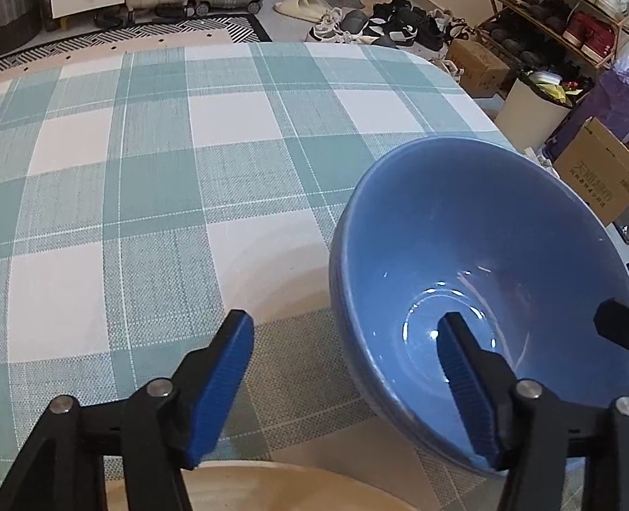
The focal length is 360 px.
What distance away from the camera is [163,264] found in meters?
0.254

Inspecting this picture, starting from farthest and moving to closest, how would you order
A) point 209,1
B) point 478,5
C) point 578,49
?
1. point 478,5
2. point 209,1
3. point 578,49

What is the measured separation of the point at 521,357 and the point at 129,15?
206.5cm

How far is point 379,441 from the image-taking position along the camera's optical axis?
217mm

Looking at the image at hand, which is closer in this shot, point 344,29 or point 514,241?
point 514,241

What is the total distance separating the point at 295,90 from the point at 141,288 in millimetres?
293

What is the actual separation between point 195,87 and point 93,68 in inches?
6.40

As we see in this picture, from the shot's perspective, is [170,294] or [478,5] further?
[478,5]

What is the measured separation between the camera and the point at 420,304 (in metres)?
0.206

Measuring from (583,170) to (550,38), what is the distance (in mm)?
893

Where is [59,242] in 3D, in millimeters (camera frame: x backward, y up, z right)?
(-241, 6, -210)

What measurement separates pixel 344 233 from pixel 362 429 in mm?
150

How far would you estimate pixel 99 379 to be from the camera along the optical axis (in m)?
0.200

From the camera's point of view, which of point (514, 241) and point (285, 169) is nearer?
point (514, 241)

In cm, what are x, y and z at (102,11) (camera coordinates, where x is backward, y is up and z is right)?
(-133.8, 125.0, -118.4)

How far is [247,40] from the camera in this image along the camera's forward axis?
1429 millimetres

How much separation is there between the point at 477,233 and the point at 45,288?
1.032 ft

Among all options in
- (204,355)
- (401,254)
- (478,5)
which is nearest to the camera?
(204,355)

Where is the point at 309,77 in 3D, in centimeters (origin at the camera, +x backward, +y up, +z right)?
(-42.1, 22.7, -0.9)

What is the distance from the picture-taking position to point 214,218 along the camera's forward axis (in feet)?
0.933

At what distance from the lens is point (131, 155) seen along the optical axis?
0.300 meters

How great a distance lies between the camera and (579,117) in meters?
1.241

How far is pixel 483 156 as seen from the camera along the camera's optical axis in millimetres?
189
